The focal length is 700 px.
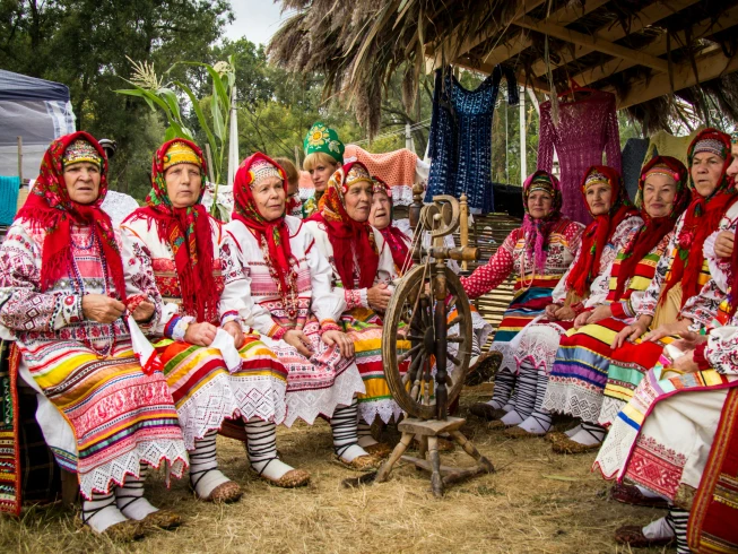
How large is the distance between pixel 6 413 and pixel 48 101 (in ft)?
18.4

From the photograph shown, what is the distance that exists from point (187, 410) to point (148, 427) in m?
0.31

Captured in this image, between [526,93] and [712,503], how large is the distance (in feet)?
14.4

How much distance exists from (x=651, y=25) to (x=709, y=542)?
3.96m

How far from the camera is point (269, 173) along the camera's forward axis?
4053 mm

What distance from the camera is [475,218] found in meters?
6.25

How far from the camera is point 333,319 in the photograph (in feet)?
13.4

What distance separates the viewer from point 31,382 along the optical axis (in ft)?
10.0

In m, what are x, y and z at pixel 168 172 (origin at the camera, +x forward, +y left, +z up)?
(3.80, 1.07, 0.56)

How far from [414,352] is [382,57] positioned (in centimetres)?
242

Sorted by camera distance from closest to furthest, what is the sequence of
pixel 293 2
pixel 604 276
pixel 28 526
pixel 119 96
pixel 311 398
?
pixel 28 526 → pixel 311 398 → pixel 604 276 → pixel 293 2 → pixel 119 96

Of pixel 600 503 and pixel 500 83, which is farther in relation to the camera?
pixel 500 83

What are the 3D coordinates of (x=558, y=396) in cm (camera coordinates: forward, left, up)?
(404, -111, -70)

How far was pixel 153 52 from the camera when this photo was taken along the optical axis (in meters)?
19.0

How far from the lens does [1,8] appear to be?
17.4m

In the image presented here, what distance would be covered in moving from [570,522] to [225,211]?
5.22 metres

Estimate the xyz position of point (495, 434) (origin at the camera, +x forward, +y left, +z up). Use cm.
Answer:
(440, -80, -100)

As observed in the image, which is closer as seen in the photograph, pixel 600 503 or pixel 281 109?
pixel 600 503

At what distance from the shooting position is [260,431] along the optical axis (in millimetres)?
3599

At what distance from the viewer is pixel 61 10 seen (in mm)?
18242

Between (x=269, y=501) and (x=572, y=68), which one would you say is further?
(x=572, y=68)

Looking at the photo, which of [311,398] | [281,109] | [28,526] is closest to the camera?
[28,526]

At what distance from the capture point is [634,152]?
6089 mm
